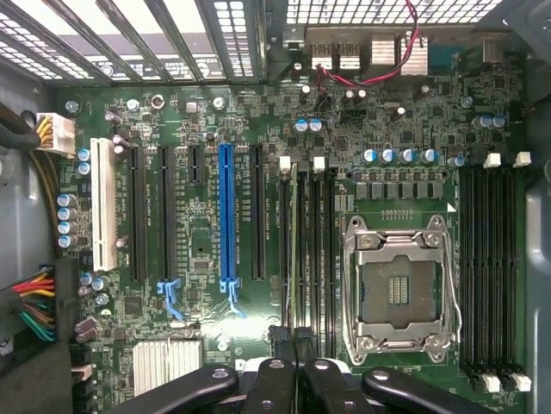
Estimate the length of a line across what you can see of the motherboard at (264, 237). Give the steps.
Physical span ~ 31.4 cm
Endpoints: (63, 240), (522, 234)
Span in pixels = sqrt((522 - 63)**2 + (240 - 234)**2) = 459 px
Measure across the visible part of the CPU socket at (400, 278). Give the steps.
Physical span ~ 8.3 cm
Endpoints: (399, 230), (402, 351)
Span in pixels = sqrt((402 - 399)**2 + (351 - 230)**2) = 121 px
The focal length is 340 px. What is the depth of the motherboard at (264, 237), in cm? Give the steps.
Depth = focal length * physical span / span in pixels = 340 * 31.4 / 459 = 23.3 cm
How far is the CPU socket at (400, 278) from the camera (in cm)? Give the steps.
Depth = focal length * physical span / span in pixels = 340 * 8.3 / 121 = 23.3 cm
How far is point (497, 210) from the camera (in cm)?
23.2
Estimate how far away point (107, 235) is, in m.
0.219
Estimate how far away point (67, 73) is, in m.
0.208
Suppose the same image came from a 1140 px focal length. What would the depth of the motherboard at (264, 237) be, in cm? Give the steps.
Depth = focal length * physical span / span in pixels = 1140 * 31.4 / 459 = 78.0 cm
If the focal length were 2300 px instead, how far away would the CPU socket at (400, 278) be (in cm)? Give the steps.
Depth = focal length * physical span / span in pixels = 2300 * 8.3 / 121 = 157.8 cm
